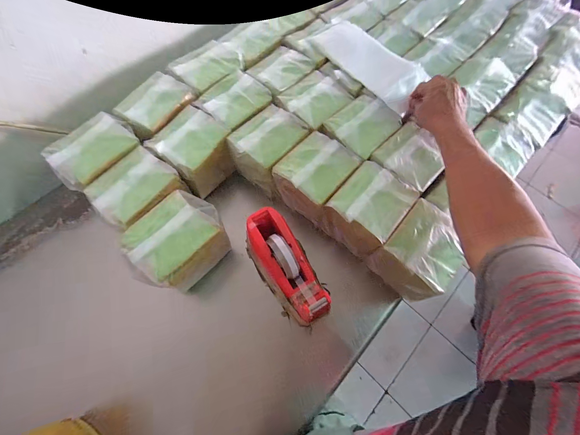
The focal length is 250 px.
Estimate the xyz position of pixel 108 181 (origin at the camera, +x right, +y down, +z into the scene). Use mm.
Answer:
(-322, -64, 447)

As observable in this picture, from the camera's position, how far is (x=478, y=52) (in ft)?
1.968

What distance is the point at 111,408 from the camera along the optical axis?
413mm

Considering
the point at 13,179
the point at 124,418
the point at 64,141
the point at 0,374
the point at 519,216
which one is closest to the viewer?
the point at 519,216

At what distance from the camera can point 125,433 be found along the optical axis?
0.399 m

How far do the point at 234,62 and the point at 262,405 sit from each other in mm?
702

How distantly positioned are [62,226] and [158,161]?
0.276m

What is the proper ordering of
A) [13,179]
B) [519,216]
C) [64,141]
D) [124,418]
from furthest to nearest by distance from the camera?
[13,179] → [64,141] → [124,418] → [519,216]

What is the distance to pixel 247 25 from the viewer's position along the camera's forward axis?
1.976ft

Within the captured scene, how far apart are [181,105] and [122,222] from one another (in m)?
0.260

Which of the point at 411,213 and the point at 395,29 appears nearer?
the point at 411,213

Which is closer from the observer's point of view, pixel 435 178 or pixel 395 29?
pixel 435 178

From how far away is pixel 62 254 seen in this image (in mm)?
543

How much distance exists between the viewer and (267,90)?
540mm

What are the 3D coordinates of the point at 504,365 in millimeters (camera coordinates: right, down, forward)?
(171, 118, 201)

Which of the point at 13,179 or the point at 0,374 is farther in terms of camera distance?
the point at 13,179

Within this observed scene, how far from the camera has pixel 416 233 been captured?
41.5 centimetres

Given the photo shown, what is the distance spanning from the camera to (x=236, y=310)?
0.538 metres

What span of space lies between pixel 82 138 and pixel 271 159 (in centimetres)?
35.2

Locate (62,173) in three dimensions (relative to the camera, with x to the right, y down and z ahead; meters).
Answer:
(-0.401, -0.077, 0.445)

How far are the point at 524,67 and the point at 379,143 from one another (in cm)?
41.9

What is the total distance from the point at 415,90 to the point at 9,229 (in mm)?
852

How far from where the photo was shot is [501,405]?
178 millimetres
